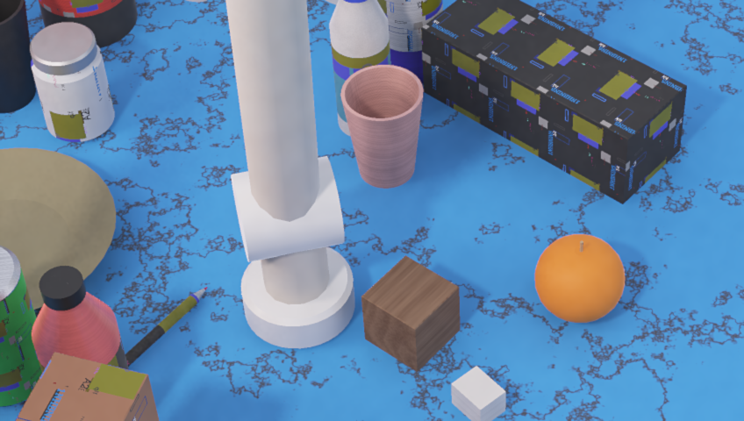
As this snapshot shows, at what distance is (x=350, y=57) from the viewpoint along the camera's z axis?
1417 millimetres

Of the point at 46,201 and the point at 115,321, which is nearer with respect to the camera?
the point at 115,321

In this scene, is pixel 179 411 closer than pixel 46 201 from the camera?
Yes

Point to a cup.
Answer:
(389, 137)

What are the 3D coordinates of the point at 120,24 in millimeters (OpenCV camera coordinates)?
(-233, -172, 1582)

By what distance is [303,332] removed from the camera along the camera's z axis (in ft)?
4.299

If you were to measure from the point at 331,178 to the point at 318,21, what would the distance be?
1.251ft

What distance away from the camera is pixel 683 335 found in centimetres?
131.8

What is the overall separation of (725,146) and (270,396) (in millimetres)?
454

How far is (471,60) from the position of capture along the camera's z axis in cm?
144.2

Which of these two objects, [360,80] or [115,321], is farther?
[360,80]

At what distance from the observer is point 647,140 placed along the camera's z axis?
139.0 cm

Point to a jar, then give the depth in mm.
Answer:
[71, 82], 1442 mm

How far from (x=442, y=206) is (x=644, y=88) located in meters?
0.193

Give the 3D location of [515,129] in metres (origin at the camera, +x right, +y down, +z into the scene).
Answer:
(0.123, -0.069, 1.457)

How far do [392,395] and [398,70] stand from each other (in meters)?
0.283

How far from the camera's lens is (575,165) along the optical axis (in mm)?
1428

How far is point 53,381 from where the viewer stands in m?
1.084

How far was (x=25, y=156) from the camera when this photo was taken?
4.790 ft
